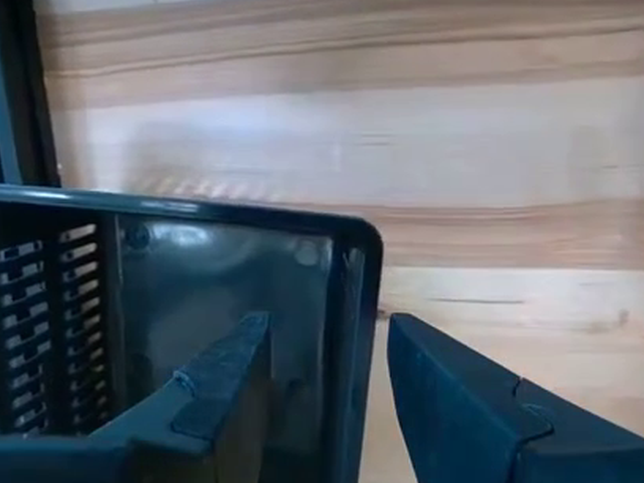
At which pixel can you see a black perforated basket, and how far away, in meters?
(163, 340), 0.187 meters

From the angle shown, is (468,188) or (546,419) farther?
(468,188)

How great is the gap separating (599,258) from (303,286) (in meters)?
0.094

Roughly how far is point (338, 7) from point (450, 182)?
0.064m

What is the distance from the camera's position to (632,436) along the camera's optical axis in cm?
6.4

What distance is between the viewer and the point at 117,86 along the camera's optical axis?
17.3 centimetres

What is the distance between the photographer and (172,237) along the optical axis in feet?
0.578

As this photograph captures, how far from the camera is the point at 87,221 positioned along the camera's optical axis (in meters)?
0.170

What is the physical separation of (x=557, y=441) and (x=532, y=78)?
124mm

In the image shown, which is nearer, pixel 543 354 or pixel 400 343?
pixel 400 343

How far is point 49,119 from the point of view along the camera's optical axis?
175mm

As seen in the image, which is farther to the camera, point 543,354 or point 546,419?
point 543,354

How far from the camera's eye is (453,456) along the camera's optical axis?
76 millimetres

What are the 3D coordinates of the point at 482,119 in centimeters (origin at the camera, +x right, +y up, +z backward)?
(4.9, 3.7, -16.0)

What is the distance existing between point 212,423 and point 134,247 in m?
0.132

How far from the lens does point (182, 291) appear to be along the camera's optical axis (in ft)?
0.591

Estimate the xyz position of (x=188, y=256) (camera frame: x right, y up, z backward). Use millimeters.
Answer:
(-47, -5, -177)

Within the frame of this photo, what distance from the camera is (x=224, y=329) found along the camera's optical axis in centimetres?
18.3
